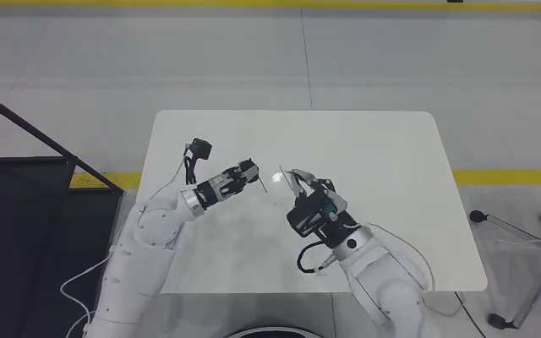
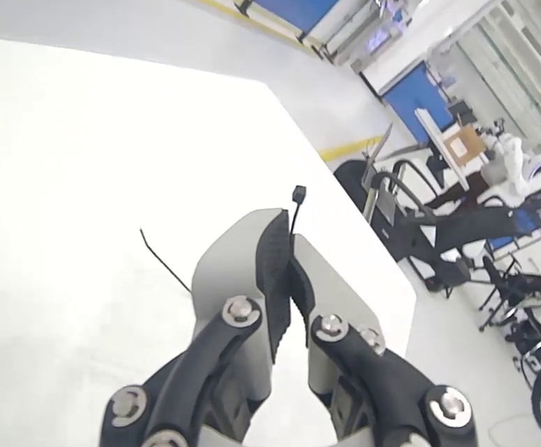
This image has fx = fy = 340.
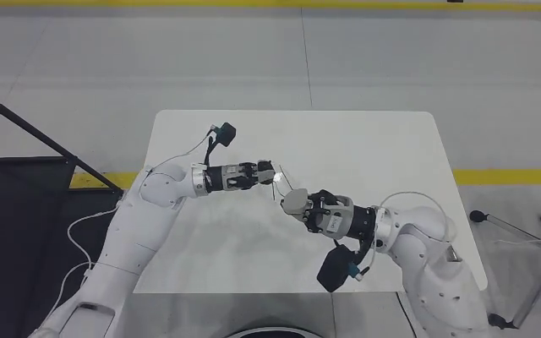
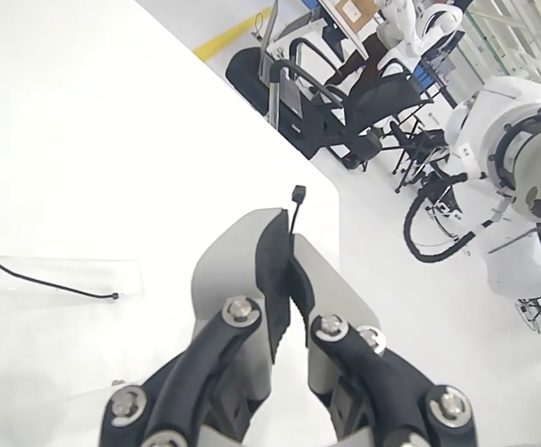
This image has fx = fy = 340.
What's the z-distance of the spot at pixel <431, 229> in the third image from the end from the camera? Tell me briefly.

About 155 cm from the camera.

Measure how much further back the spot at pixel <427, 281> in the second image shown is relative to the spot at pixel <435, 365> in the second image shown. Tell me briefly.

Just about 53 cm.

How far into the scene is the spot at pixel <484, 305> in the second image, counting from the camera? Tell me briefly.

Looks like 331 cm.

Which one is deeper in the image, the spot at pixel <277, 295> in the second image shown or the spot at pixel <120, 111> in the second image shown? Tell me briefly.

the spot at pixel <120, 111> in the second image shown

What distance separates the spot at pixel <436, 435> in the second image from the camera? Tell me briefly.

Approximately 6 cm.

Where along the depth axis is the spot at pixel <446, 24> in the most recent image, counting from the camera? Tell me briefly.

The camera is 214 cm from the spot at pixel <446, 24> in the most recent image.

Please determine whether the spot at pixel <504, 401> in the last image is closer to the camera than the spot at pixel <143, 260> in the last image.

no

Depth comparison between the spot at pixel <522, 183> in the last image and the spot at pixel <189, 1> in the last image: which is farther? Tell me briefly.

The spot at pixel <189, 1> in the last image is the more distant one.

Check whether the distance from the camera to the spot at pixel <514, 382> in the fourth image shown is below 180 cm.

no

